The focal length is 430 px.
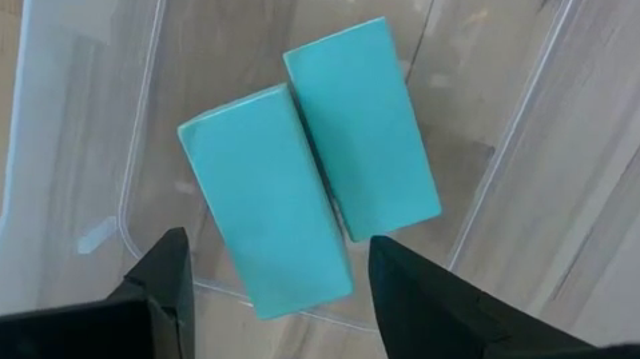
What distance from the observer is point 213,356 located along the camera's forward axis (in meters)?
0.17

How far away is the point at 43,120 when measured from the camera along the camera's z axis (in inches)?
5.39

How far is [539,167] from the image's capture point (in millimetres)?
148

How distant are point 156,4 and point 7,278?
117mm

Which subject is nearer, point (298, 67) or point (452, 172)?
point (298, 67)

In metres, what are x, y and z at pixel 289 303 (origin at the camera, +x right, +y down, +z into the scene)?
(-0.009, 0.034, 0.119)

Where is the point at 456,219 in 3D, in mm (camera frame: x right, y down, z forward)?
(46, 14, 153)

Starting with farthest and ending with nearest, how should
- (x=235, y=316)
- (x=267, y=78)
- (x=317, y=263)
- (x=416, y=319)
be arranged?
(x=235, y=316)
(x=267, y=78)
(x=317, y=263)
(x=416, y=319)

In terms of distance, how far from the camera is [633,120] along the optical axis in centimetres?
14.5

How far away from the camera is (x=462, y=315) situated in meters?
0.07

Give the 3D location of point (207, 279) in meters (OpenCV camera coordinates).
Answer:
(-0.041, 0.037, 0.156)

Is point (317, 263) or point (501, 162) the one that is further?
point (501, 162)

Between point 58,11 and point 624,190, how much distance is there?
192mm

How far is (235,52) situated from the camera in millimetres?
133

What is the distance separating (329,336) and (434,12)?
11.9 centimetres

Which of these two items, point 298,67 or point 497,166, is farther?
point 497,166

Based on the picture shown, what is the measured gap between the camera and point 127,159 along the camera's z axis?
142 millimetres

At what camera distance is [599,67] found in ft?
0.46

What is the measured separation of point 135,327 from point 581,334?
0.585ft

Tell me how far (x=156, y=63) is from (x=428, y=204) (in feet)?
0.31

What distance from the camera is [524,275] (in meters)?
0.16

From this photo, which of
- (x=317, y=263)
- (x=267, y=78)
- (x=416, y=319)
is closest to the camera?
(x=416, y=319)
